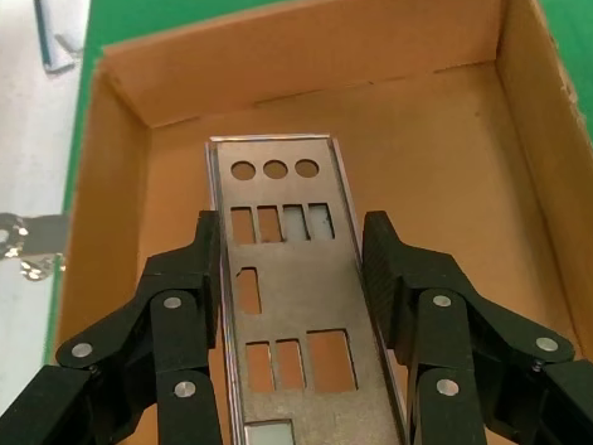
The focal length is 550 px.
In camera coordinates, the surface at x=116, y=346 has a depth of 107 mm.
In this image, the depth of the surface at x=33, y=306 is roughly 375 mm.
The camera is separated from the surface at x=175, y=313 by 115 mm.
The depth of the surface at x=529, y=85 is 237 mm.
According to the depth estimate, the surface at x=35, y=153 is 432 mm from the camera.
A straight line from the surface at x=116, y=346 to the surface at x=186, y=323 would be 15 mm long.
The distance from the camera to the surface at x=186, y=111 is 295 mm.
